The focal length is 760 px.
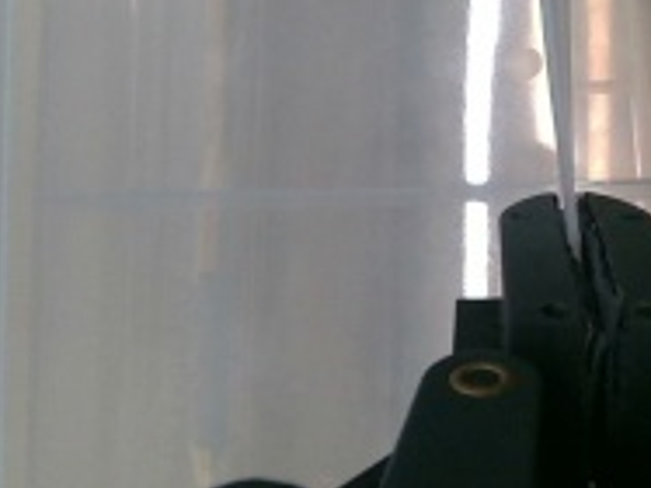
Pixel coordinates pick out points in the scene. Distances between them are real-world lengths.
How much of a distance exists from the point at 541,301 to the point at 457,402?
2.0 cm

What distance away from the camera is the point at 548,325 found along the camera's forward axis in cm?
8.0

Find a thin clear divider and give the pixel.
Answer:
(555, 8)

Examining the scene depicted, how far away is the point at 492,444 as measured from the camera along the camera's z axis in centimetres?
6.5

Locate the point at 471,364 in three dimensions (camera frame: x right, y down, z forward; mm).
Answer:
(15, 12, 76)

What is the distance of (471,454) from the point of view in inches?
2.51

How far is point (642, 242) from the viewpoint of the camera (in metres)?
0.094

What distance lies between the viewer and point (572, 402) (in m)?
0.079

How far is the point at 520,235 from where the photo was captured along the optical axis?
11.0 cm

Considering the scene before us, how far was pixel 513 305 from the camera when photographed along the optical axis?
8.4 cm

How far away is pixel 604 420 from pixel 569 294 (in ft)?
0.048

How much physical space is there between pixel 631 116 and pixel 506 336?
0.215 m

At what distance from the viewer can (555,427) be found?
80 mm

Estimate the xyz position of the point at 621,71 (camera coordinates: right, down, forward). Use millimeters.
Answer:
(111, -65, 267)
